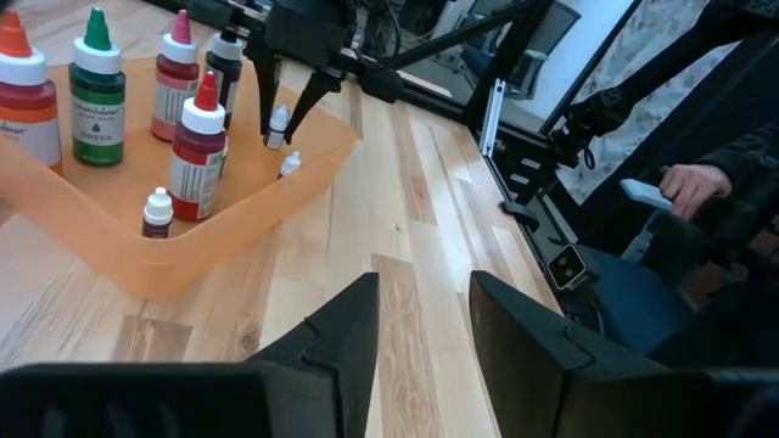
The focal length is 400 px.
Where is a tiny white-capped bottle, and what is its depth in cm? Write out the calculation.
Pixel: (280, 119)
Edges: (271, 149), (282, 105)
Size in the image = sqrt((282 - 271)**2 + (149 - 105)**2) = 45 px
True size ~ 4.4 cm
Distance from the camera = focal length * true size / size in the image = 400 * 4.4 / 45 = 39.1 cm
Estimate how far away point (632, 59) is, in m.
2.657
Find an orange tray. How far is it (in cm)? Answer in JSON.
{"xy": [85, 207], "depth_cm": 22.9}
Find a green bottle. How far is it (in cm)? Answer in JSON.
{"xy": [95, 73], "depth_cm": 28.2}
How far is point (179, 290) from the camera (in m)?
0.273
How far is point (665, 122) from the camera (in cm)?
222.6
